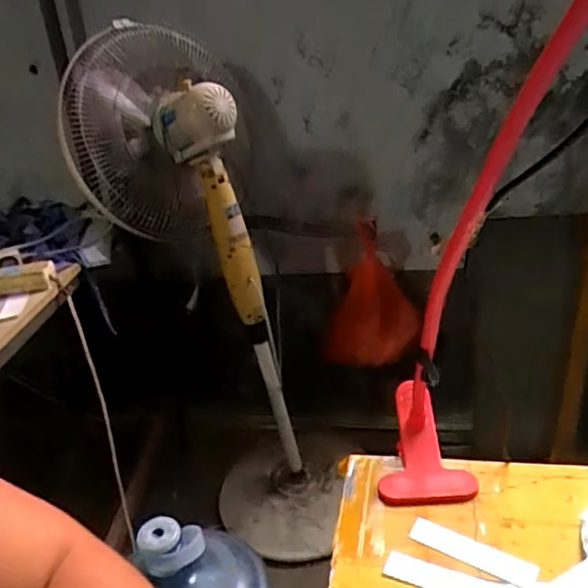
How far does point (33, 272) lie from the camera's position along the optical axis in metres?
0.96

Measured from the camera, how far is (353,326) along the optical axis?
1475mm

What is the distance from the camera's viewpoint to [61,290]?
980 millimetres

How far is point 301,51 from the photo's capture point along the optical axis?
1373 millimetres

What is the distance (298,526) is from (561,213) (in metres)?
0.88

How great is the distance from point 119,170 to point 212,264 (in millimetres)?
344

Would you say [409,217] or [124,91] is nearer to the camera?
[124,91]

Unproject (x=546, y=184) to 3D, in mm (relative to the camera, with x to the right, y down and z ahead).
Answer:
(512, -221, 1201)

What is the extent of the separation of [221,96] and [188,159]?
0.429 feet

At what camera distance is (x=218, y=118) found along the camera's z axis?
3.563 ft

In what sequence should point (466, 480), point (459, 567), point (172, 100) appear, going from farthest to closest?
point (172, 100), point (466, 480), point (459, 567)

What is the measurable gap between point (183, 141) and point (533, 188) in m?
0.72

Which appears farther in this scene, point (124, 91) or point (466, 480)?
point (124, 91)

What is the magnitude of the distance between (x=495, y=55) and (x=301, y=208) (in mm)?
540

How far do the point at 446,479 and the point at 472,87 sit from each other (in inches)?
37.35

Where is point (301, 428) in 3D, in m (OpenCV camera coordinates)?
(0.021, 0.384, 1.686)

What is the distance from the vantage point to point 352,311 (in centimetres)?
146.8

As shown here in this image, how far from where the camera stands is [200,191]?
113.4 centimetres

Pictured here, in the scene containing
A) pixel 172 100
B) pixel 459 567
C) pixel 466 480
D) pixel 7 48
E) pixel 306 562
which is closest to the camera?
pixel 459 567

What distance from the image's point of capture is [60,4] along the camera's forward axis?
1303 millimetres

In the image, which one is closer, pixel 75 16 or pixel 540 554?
pixel 540 554

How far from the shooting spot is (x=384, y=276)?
1378 millimetres

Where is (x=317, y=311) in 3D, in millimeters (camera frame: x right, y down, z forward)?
(59, 44, 1521)
